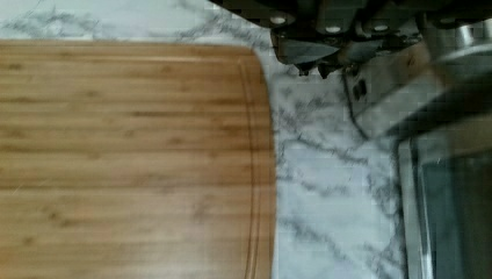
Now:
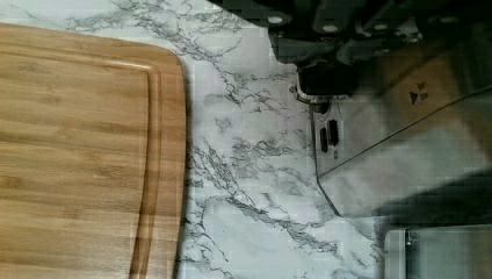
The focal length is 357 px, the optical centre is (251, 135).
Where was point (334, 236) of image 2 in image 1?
[365, 154]
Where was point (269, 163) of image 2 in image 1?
[319, 113]
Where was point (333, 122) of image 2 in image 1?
[362, 81]
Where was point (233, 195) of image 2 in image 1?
[300, 136]
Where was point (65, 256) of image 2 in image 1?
[214, 178]
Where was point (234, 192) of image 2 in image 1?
[300, 134]
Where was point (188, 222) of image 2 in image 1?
[276, 156]
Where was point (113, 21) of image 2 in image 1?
[204, 31]
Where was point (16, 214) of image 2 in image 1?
[181, 158]
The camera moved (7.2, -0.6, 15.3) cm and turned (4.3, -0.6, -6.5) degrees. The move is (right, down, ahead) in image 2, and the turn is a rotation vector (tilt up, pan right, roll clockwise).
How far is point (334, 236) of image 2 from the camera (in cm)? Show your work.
Same point in image 1: (365, 154)
Lens distortion: small
Without the rotation = (365, 154) rotated by (-4.3, 0.6, 6.5) degrees = (366, 194)
Shift in y = 194 − 236 = -42 px
Pixels from centre = 194 − 135 = 59 px
Depth = (focal length × move down − pixels from centre × move ahead) / shift = (357 × (-0.6) − 59 × 15.3) / (-42) = (-214.2 − 902.7) / (-42) = -1116.9 / (-42) = 26.6 cm
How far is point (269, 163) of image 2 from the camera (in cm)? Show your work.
Same point in image 1: (319, 113)
Lens distortion: small
Without the rotation = (319, 113) rotated by (-4.3, 0.6, 6.5) degrees = (323, 148)
Shift in x = 323 − 269 = 54 px
Pixels from centre = 323 − 251 = 72 px
Depth = (focal length × move right − pixels from centre × move ahead) / shift = (357 × 7.2 − 72 × 15.3) / 54 = (2570.4 − 1101.6) / 54 = 1468.8 / 54 = 27.2 cm
